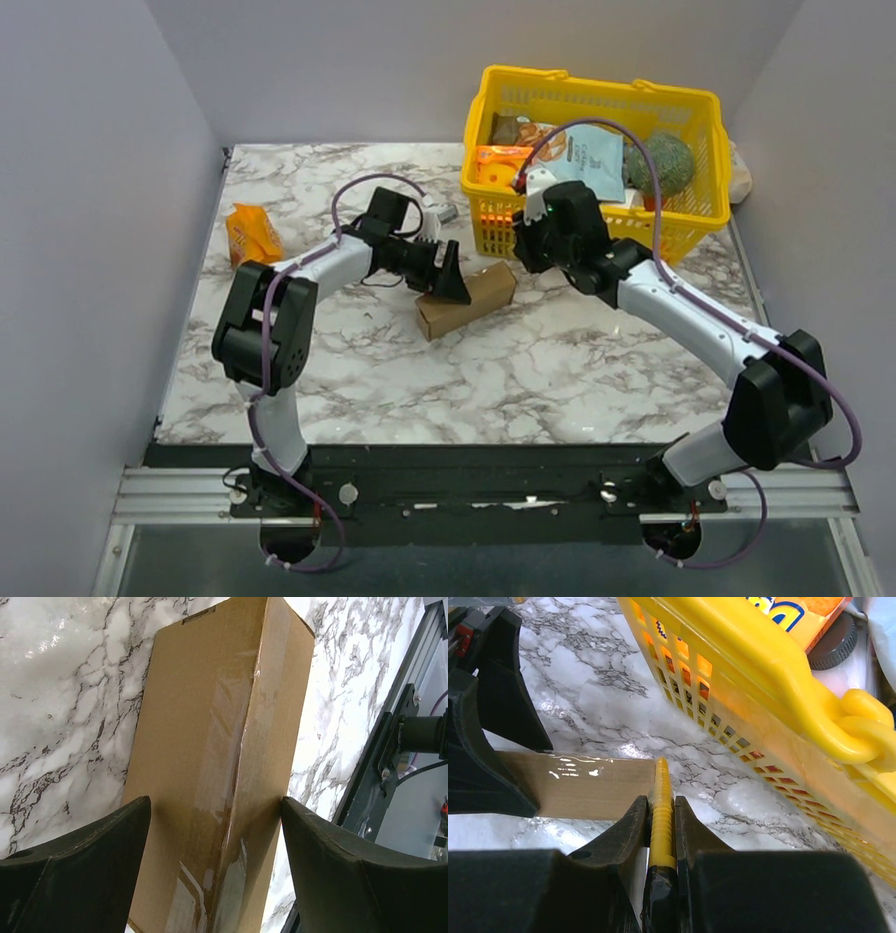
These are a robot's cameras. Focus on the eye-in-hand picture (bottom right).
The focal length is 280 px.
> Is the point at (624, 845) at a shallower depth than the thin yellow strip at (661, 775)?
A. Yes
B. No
A.
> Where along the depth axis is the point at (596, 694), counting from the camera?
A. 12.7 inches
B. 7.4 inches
A.
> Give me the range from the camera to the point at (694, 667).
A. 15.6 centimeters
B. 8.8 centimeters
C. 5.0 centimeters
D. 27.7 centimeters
A.
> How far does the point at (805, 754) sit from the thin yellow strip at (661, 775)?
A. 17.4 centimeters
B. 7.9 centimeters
B.
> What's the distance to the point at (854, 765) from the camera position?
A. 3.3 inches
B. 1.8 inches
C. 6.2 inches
A.
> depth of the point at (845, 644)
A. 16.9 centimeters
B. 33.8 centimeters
A.
